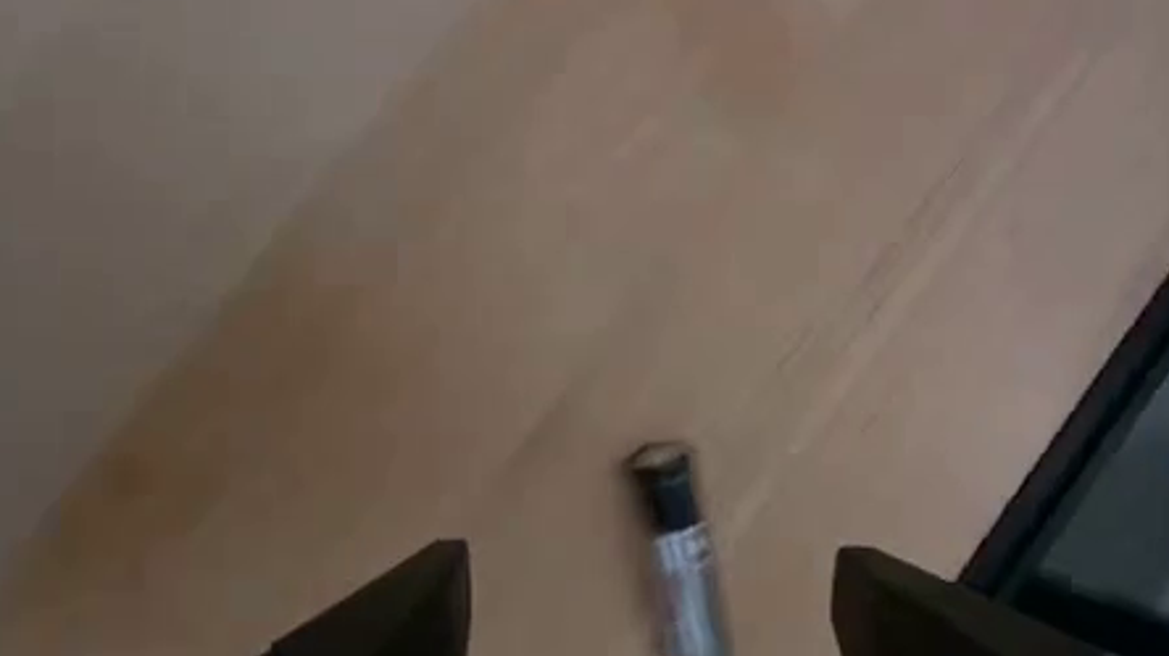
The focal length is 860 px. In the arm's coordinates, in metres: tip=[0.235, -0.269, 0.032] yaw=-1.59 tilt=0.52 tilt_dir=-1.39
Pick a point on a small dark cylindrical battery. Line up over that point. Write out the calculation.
Small dark cylindrical battery: at (662, 470)
Spot straight below the gripper: (537, 506)
Offset right in the image ~ 0.020 m
Offset up in the image ~ 0.004 m
Image right, in the arm's axes = (cos(yaw), sin(yaw)) = (cos(-1.59), sin(-1.59)) = (-0.019, -1.000)
Image up, in the arm's axes = (-sin(yaw), cos(yaw)) = (1.000, -0.019)
Move = offset right * image right + offset up * image up = 0.020 * (-0.019, -1.000) + 0.004 * (1.000, -0.019) = (0.004, -0.020) m
Goal = tip + move = (0.235, -0.269) + (0.004, -0.020) = (0.239, -0.289) m
Distance to move = sqrt(0.004**2 + (-0.020)**2) = 0.02040 m
Already lined up (within 0.02 m)? 0.02040 >= 0.02, so no
